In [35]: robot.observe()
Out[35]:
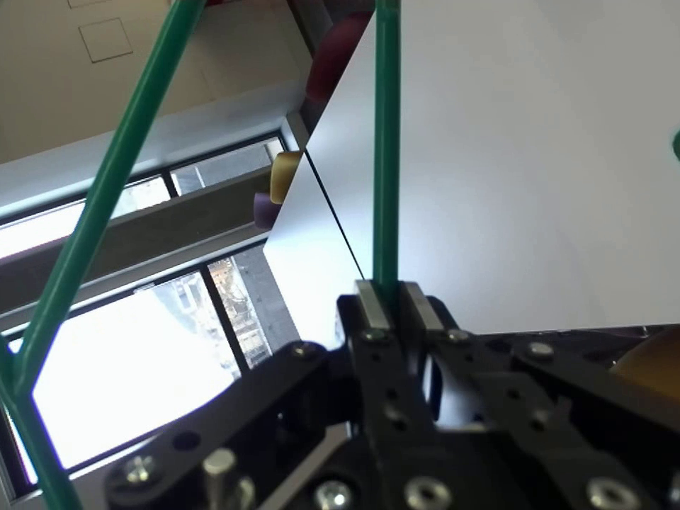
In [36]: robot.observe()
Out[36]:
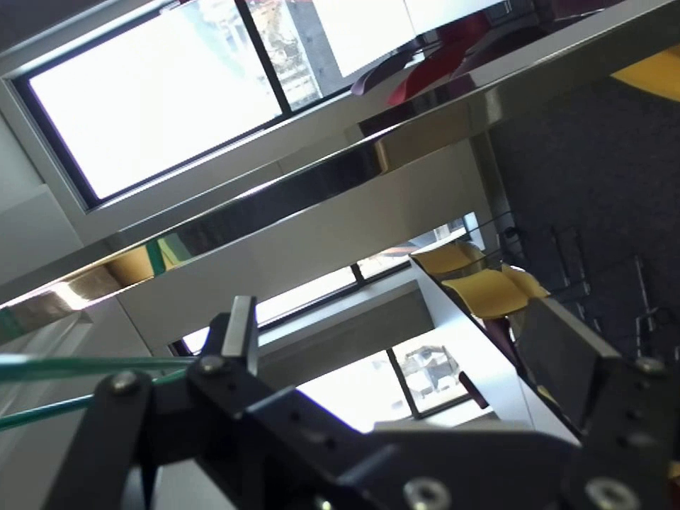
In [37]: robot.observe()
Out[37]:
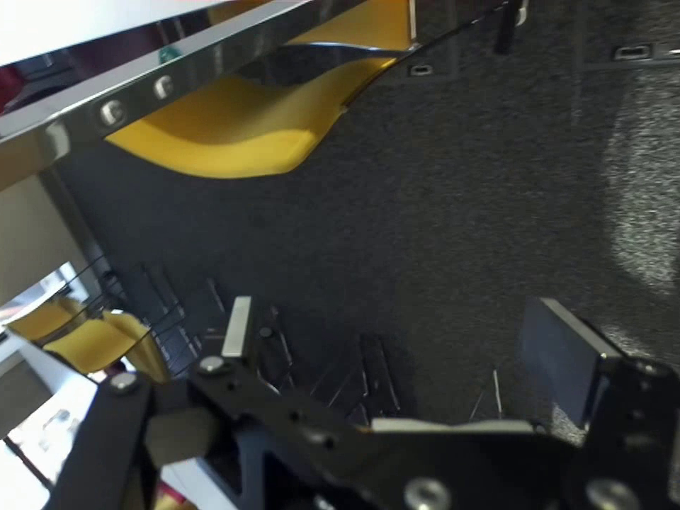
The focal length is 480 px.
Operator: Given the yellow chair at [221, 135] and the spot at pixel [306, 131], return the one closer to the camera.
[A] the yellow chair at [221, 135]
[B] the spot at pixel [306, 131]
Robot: B
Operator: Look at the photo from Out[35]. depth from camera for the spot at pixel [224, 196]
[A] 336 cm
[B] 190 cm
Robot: A
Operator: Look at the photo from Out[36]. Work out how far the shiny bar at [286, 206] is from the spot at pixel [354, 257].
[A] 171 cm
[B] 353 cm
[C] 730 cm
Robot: B
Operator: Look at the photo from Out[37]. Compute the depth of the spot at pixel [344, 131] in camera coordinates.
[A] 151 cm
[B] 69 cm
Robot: A
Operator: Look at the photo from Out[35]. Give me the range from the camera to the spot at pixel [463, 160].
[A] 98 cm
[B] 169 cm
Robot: A
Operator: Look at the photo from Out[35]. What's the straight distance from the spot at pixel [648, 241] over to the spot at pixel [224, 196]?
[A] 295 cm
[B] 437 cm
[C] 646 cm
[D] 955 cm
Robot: A
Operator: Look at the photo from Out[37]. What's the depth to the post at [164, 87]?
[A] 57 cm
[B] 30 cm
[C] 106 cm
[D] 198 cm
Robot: B
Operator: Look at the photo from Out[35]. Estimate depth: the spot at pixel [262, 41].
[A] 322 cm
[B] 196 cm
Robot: A
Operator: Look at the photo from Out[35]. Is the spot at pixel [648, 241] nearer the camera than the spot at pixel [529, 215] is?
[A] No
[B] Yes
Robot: B
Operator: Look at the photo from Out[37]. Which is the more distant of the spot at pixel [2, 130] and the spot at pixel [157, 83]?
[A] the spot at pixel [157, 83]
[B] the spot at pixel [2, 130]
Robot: A
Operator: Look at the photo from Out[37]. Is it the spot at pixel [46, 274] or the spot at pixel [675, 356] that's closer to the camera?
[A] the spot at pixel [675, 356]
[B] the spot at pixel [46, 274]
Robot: A
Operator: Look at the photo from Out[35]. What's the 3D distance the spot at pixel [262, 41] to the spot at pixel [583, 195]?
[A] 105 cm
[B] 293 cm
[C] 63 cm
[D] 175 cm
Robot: B
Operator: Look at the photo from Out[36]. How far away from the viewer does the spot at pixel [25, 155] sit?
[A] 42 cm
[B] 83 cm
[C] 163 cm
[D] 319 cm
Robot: D
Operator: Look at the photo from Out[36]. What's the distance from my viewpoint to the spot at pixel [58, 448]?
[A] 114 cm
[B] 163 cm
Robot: B
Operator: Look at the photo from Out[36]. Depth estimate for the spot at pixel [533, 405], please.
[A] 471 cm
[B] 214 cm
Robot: B
